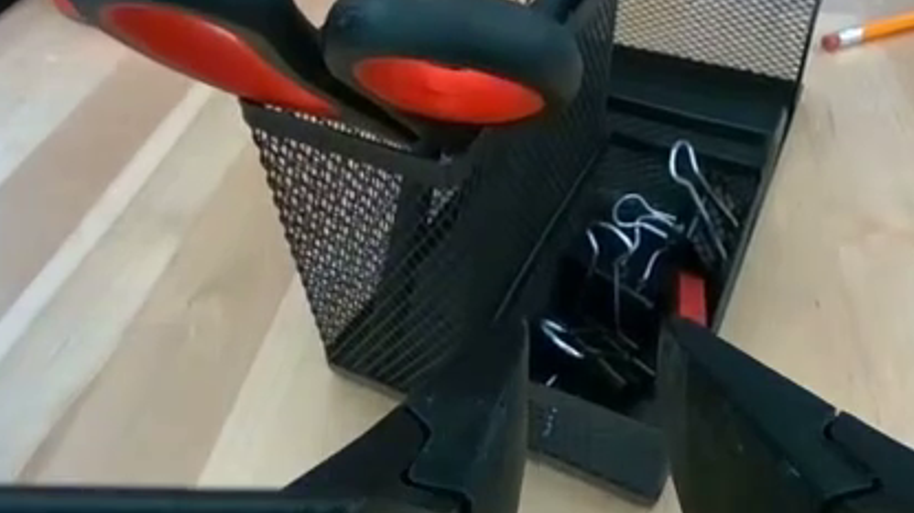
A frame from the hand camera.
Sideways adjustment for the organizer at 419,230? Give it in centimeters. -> left by 3.0 centimeters
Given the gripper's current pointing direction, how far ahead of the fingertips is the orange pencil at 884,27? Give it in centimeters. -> 26.1 centimeters
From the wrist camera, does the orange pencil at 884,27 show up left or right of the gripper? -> right
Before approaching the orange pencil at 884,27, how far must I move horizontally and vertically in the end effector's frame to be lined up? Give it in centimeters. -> right by 17.0 centimeters; up by 3.1 centimeters
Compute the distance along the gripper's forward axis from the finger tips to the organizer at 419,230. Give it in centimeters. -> 4.7 centimeters
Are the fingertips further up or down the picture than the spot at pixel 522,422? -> up
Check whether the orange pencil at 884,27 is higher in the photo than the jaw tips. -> yes
